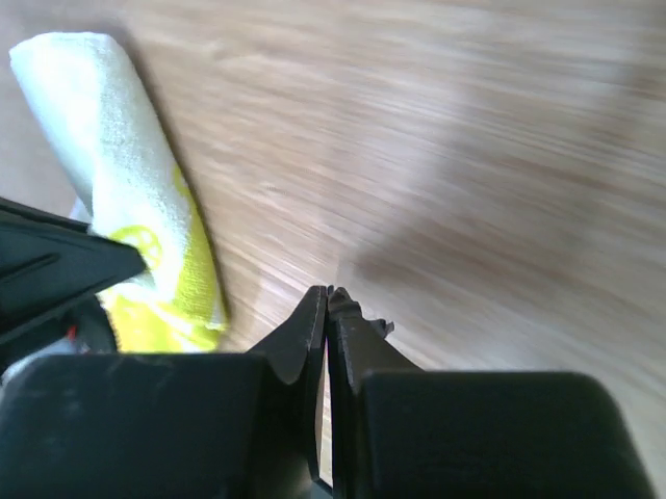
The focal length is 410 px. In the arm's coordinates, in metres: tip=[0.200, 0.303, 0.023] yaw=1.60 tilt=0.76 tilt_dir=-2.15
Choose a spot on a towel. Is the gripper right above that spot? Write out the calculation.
Towel: pixel (79, 82)
Going straight down, the gripper lands at: (347, 283)
Offset right in the picture ≈ -0.126 m
Offset up in the picture ≈ 0.068 m
Picture right, in the arm's axes = (cos(yaw), sin(yaw)) = (cos(1.60), sin(1.60)) = (-0.029, 1.000)
Picture up, in the arm's axes = (-sin(yaw), cos(yaw)) = (-1.000, -0.029)
Move = offset right × picture right + offset up × picture up = -0.126 × (-0.029, 1.000) + 0.068 × (-1.000, -0.029) = (-0.064, -0.128) m
Target = tip + move = (0.200, 0.303) + (-0.064, -0.128) = (0.136, 0.175) m
Distance to move = √((-0.064)² + (-0.128)²) = 0.143 m
Lined up (within 0.02 m)? 0.143 ≥ 0.02, so no
